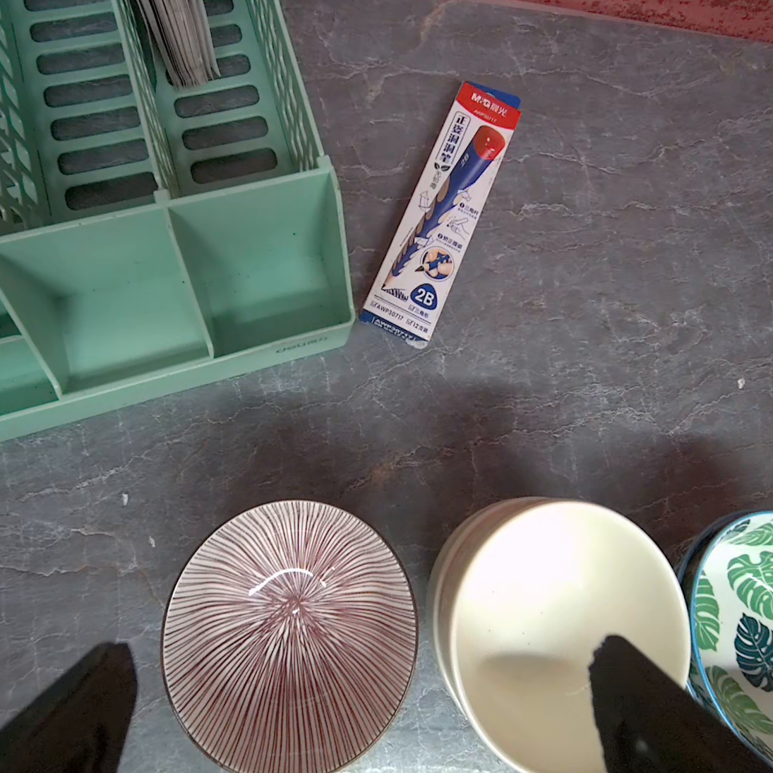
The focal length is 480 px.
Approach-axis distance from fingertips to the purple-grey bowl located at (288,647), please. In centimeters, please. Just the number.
10.6
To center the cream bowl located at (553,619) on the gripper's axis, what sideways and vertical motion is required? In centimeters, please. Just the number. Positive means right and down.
[10.7, 13.6]
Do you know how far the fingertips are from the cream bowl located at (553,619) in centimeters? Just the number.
21.1
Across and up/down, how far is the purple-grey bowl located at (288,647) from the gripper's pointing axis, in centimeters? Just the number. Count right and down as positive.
[-3.8, 13.9]
